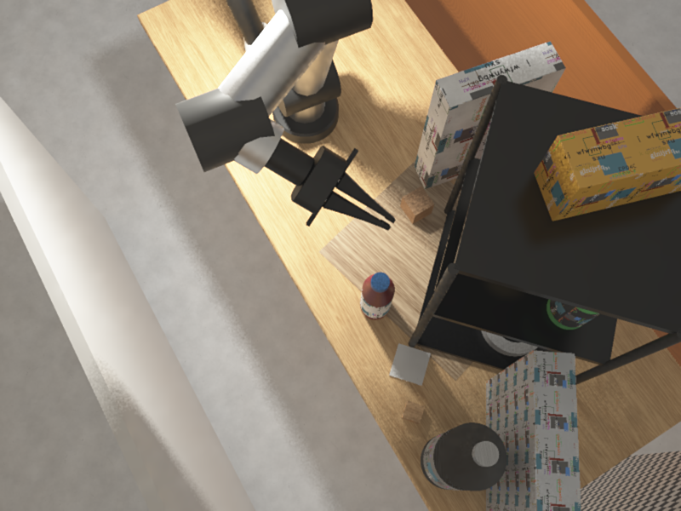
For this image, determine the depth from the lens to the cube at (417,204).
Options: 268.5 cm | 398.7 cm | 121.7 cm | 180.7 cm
121.7 cm
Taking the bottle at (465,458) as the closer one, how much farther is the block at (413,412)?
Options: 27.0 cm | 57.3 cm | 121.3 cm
27.0 cm
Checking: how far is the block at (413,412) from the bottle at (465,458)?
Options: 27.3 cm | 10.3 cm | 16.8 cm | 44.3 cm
27.3 cm
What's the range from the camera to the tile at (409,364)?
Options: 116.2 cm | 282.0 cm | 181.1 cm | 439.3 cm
116.2 cm
